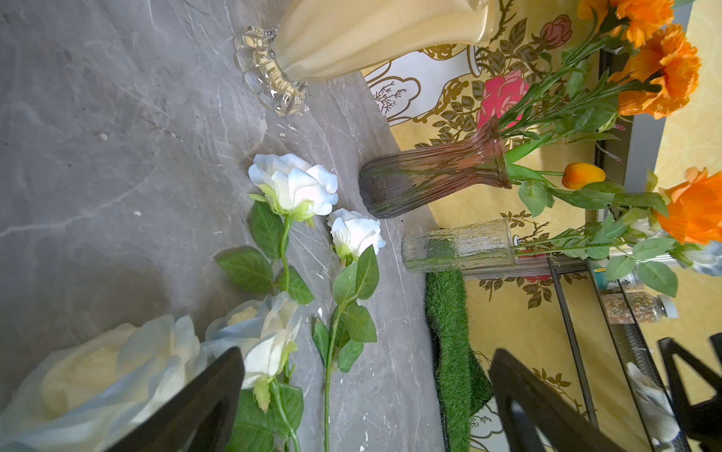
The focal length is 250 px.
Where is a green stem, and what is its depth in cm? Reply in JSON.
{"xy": [291, 430], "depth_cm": 20.8}
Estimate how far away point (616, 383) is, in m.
0.596
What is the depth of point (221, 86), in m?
0.244
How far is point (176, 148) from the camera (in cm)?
20.1
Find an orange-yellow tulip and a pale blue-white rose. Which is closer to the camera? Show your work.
Orange-yellow tulip: pixel (580, 173), depth ≈ 33.0 cm
Pale blue-white rose: pixel (299, 187), depth ≈ 23.2 cm
Depths: 23.2 < 33.0
Answer: pale blue-white rose
